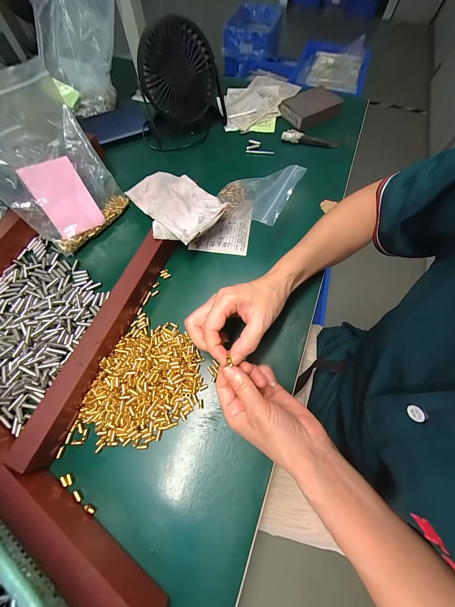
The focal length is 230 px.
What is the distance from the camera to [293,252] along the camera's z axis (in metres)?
0.268

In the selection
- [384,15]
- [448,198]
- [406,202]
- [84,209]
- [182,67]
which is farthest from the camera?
[384,15]

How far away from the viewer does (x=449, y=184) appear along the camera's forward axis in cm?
20.1

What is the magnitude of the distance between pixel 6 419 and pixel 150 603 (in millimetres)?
231

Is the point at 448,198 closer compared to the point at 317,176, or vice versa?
the point at 448,198

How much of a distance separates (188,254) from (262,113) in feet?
1.097

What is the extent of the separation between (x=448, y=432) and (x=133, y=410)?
0.861 feet

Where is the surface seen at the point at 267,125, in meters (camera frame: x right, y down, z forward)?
(0.076, -0.343, 0.434)

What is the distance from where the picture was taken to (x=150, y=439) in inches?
9.70

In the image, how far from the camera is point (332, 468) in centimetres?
19.1

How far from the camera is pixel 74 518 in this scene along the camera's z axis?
0.212 m

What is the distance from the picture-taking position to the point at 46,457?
0.240m

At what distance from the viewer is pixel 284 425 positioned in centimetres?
19.2

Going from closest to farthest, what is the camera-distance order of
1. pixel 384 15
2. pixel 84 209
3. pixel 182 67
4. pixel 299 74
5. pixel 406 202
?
pixel 406 202
pixel 84 209
pixel 182 67
pixel 299 74
pixel 384 15

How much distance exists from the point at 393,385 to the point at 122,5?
0.645 m

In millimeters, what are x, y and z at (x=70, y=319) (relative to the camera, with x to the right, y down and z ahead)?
(-206, 20, 296)

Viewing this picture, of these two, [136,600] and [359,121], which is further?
[359,121]

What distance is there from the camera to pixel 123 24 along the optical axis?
38.2cm

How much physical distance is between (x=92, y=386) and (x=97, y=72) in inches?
22.57

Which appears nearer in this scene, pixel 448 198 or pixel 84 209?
pixel 448 198

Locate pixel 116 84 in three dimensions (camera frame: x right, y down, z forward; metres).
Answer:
(-0.233, -0.461, 0.475)

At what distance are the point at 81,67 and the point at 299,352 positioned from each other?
64.2 centimetres

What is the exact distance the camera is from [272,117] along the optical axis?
0.433m
